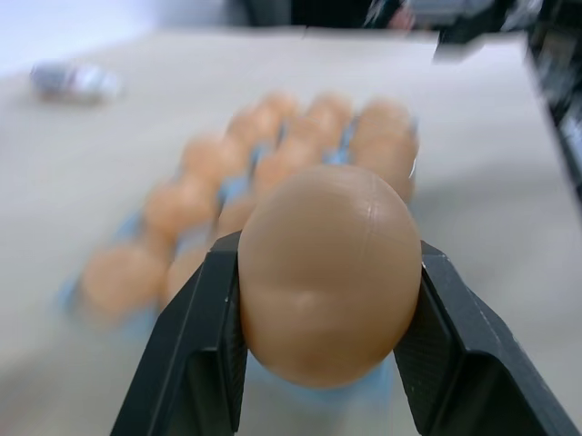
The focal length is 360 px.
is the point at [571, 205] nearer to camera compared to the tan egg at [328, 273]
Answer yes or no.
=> No.
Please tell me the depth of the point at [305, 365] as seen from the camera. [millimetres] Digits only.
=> 68
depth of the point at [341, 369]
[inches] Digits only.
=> 2.7
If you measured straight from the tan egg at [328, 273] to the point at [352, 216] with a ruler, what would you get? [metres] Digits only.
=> 0.012
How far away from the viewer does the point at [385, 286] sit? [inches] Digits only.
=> 2.6
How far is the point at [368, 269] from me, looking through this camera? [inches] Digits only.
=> 2.6
